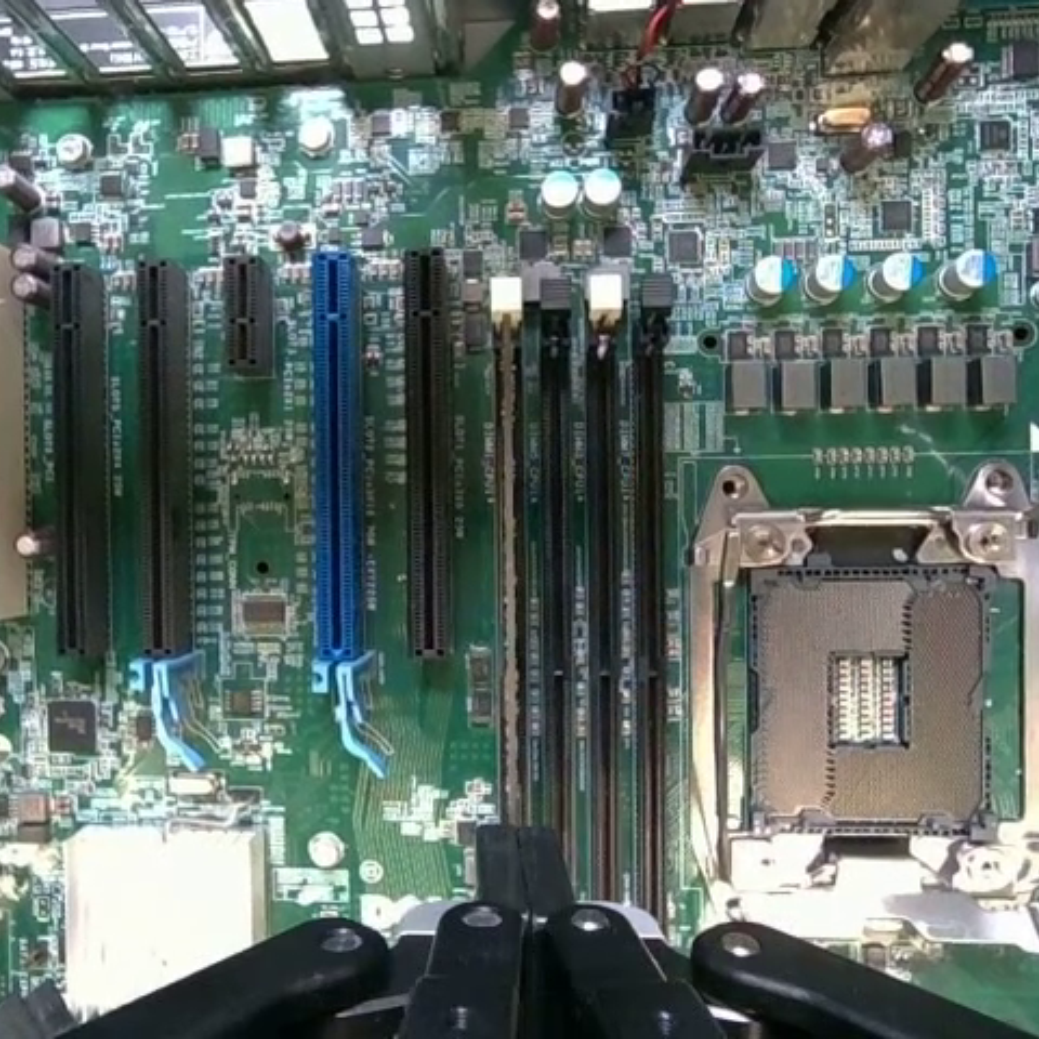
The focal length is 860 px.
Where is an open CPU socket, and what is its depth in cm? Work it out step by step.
Pixel: (871, 693)
Edge pixels: (873, 511), (873, 929)
Apparent size = 929 − 511 = 418 px
Physical size ≈ 8.9 cm
Distance = focal length × physical size / apparent size = 860 × 8.9 / 418 = 18.3 cm
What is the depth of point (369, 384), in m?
0.197
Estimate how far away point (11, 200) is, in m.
0.198
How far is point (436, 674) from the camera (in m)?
0.196
